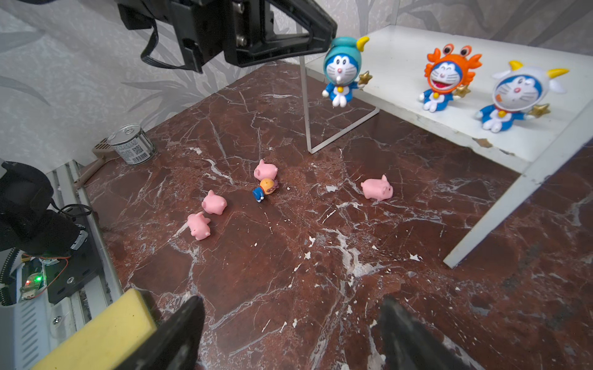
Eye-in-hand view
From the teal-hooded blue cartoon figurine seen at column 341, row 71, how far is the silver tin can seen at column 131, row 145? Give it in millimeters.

514 mm

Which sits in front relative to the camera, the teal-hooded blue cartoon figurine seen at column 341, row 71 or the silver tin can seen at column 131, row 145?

The teal-hooded blue cartoon figurine

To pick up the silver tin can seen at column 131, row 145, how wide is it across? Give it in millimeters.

72 mm

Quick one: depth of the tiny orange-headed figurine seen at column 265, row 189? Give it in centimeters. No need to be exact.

37 cm

